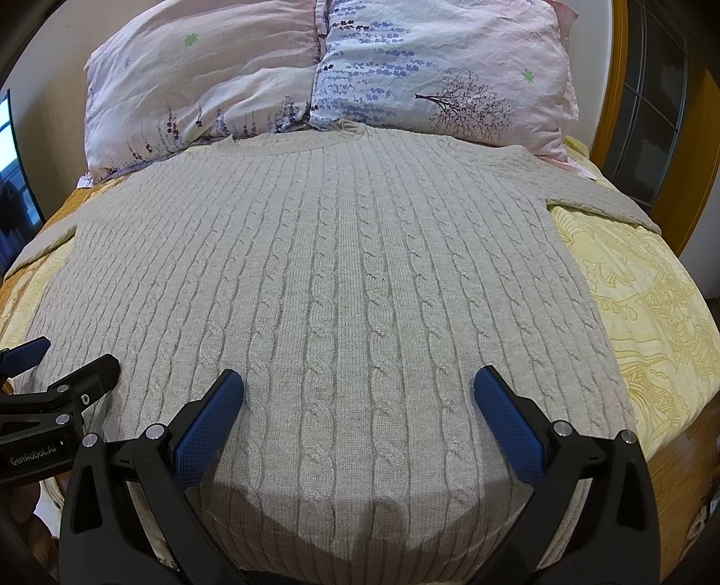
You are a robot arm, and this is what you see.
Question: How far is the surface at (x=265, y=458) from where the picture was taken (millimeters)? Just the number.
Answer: 86

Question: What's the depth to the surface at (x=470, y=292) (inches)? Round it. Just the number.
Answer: 6

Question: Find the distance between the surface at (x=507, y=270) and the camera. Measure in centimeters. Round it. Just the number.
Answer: 15

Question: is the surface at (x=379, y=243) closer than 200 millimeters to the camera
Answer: Yep.

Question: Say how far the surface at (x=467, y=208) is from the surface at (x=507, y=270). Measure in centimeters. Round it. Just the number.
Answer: 7

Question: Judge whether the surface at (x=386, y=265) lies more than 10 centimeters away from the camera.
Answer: Yep.

